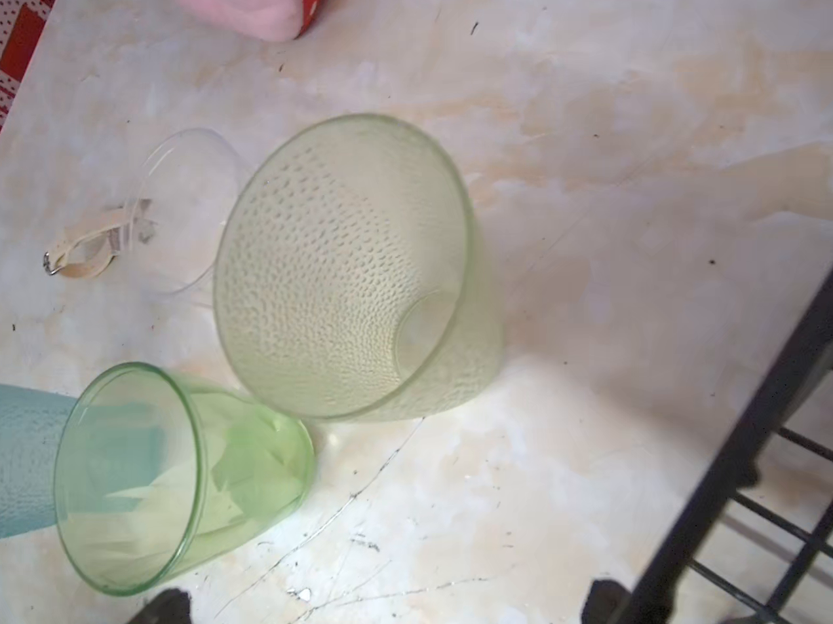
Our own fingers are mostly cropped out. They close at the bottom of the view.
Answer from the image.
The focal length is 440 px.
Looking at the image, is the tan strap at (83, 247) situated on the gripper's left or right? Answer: left
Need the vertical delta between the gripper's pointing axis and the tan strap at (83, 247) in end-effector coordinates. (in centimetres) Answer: 1.9 cm up
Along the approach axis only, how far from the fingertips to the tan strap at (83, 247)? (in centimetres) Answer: 26.7 cm
